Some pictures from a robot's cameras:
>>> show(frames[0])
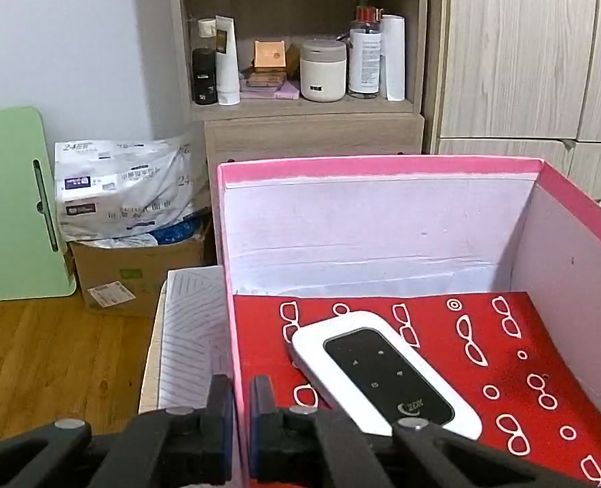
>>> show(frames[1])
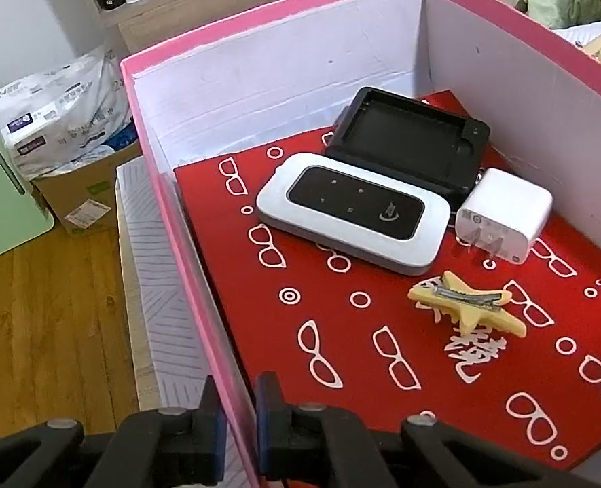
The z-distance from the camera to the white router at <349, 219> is 25.6 centimeters.
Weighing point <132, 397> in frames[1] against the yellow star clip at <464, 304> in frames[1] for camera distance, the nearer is the yellow star clip at <464, 304> in frames[1].
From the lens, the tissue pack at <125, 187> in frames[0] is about 113.3 centimeters away.
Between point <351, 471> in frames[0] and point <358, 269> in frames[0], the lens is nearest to point <351, 471> in frames[0].
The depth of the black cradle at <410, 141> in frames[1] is 29.2 centimeters.
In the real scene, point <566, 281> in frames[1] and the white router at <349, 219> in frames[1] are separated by 11.6 centimeters, point to point.
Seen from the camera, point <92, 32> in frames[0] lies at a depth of 116.4 centimeters.
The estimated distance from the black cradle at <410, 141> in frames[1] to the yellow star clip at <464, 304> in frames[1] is 11.5 centimeters.
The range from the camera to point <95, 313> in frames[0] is 139.3 centimeters.
